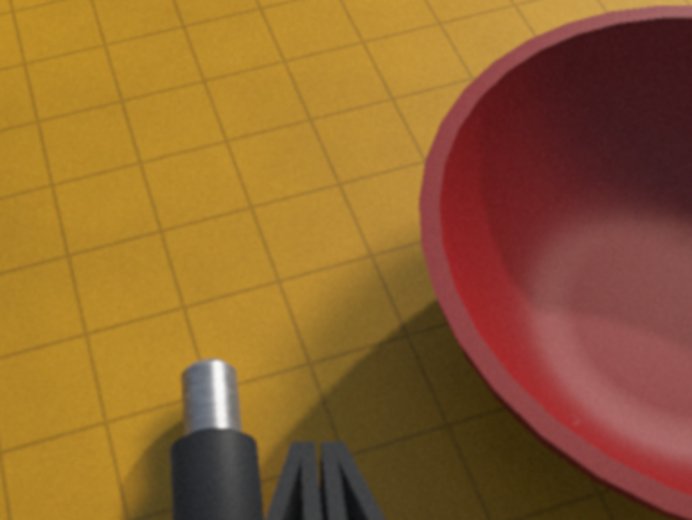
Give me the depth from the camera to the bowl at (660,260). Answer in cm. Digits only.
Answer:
15.8
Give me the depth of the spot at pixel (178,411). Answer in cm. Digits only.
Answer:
14.2
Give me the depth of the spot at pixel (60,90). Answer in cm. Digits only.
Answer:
18.3
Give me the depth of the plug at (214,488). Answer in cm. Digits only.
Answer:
12.1
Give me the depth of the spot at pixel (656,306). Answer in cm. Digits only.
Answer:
15.2
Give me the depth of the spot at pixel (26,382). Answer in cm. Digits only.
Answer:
14.4
